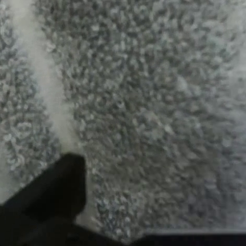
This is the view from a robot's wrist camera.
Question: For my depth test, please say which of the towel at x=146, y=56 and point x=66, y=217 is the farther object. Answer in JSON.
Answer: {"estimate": "towel at x=146, y=56"}

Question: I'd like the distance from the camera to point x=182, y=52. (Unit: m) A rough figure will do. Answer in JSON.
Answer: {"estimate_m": 0.14}

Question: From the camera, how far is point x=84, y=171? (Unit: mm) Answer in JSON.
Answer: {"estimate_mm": 136}

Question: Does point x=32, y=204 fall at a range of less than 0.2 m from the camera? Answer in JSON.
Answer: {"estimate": true}

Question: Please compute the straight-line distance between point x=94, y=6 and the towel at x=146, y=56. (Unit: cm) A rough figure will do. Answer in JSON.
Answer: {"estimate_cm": 3}

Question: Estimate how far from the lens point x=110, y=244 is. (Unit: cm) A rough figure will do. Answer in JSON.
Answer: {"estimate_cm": 8}

